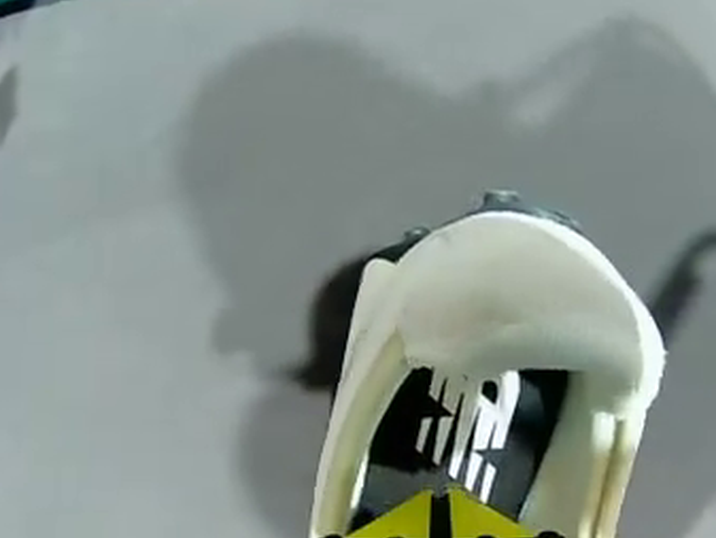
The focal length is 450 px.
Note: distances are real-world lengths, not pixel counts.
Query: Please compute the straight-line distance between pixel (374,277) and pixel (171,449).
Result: 12.5 centimetres
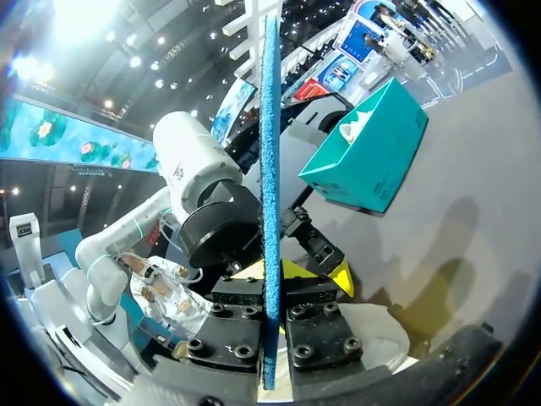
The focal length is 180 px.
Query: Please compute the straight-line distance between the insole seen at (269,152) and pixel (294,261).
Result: 51.4 centimetres
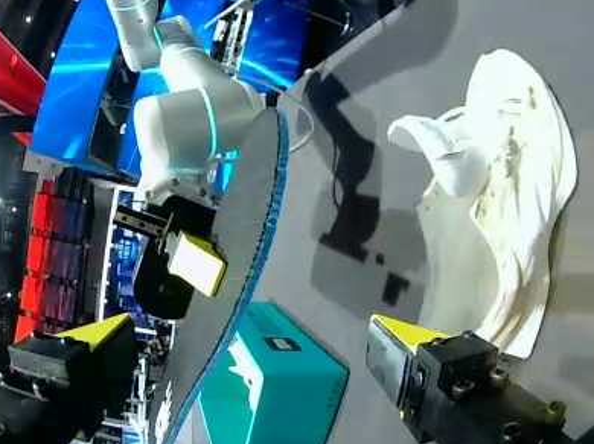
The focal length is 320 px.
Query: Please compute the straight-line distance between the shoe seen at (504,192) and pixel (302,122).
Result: 65.4 centimetres
